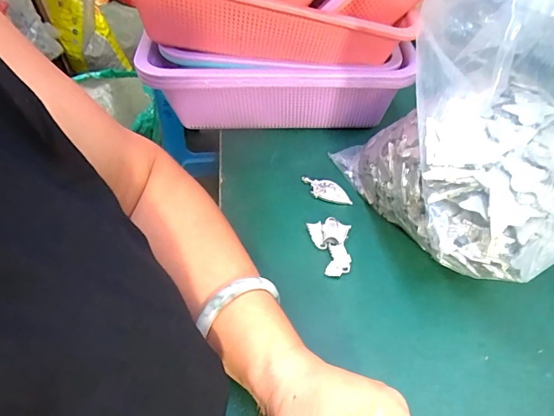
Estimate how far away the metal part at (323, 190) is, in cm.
40.6
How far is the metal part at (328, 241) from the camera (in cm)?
35.7
